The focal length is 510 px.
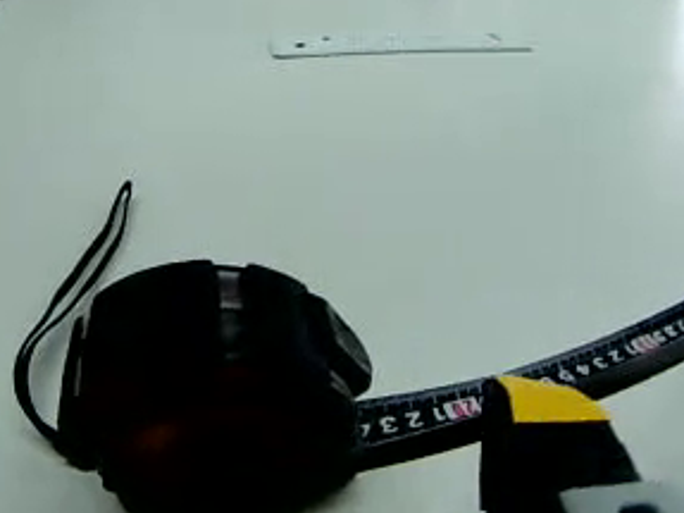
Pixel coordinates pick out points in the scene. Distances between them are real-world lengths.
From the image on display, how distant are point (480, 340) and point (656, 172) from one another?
0.762 ft

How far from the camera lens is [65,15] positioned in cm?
55.2

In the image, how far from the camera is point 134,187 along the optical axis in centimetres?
28.1

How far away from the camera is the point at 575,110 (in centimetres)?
39.8

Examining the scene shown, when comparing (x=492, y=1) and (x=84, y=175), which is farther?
(x=492, y=1)

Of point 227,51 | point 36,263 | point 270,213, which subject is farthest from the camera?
point 227,51

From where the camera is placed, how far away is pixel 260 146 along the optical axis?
0.325m

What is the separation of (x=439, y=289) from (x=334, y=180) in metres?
0.101

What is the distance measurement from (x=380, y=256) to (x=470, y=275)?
0.047 metres

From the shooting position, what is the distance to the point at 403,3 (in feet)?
2.007

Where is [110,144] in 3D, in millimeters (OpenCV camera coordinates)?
(-160, -75, 316)

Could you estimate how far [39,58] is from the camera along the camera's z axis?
0.430 meters

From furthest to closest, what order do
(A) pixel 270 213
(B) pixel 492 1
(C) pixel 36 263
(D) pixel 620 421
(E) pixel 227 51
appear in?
(B) pixel 492 1 > (E) pixel 227 51 > (A) pixel 270 213 > (C) pixel 36 263 > (D) pixel 620 421

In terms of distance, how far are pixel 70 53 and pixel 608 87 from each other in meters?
0.571

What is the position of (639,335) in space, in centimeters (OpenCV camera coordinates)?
(14.4, 4.4, 21.1)

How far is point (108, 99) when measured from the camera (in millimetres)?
367

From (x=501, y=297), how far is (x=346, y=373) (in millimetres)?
129

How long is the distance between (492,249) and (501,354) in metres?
0.068

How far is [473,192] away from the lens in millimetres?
300

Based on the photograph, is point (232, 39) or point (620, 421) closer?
point (620, 421)

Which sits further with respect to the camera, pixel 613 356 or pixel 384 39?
pixel 384 39

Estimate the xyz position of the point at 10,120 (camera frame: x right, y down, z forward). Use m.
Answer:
(-0.267, -0.101, 0.332)

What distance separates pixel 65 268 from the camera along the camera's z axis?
228 mm
